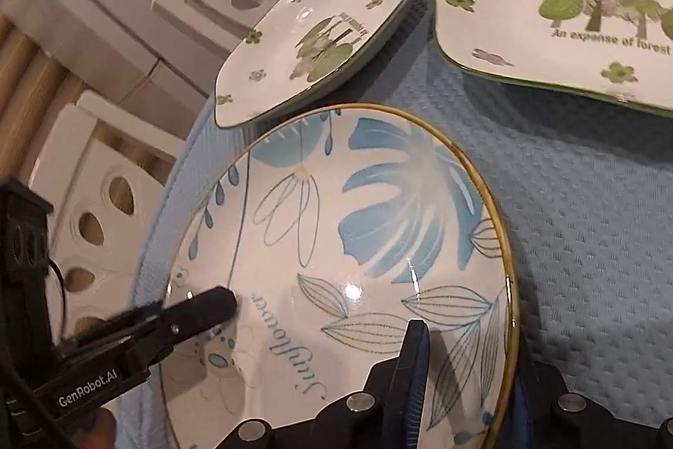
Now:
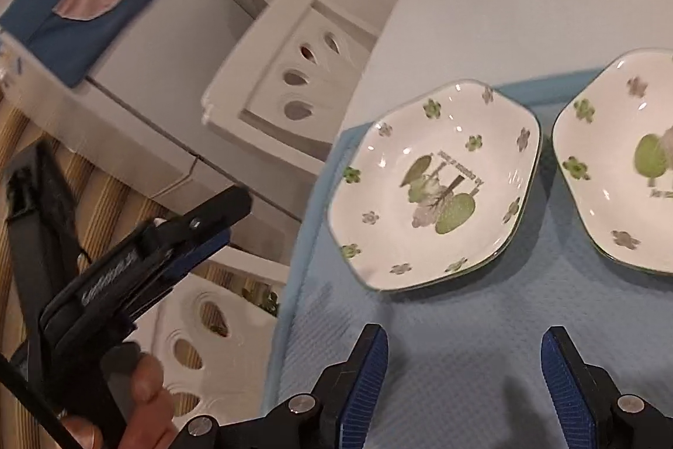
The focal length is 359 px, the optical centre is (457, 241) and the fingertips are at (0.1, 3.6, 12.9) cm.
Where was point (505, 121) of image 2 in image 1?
out of view
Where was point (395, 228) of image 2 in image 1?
[274, 81]
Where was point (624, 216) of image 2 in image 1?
[507, 44]
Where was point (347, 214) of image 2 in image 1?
[236, 70]
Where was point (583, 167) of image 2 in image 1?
[469, 1]
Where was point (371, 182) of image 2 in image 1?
[270, 43]
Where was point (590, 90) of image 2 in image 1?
out of view
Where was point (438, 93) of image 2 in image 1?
out of view
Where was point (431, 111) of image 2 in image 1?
out of view
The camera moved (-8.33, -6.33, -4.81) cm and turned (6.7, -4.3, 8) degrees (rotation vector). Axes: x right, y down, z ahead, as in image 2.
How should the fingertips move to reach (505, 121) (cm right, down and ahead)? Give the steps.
In image 1: out of view, so can't triangulate
Estimated depth: about 27.4 cm
Right of the camera: about 3.8 cm
Down from the camera: about -9.6 cm
From the fingertips = (right, down, depth) - fingertips = (3.8, -9.6, 27.4) - (0.1, 3.6, 12.9) = (3.7, -13.2, 14.5) cm
Between the fingers? no
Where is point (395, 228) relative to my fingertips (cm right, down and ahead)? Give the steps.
In image 1: (274, 81)
Lens distortion: too large to triangulate
Estimated depth: about 30.3 cm
Right of the camera = (x - centre x) * depth / focal length = (395 - 457) * 30.3 / 359 = -5.2 cm
Down from the camera = (y - centre y) * depth / focal length = (228 - 241) * 30.3 / 359 = -1.1 cm
From the fingertips = (right, down, depth) - fingertips = (-5.2, -1.1, 30.3) - (0.1, 3.6, 12.9) = (-5.3, -4.7, 17.4) cm
Between the fingers? no
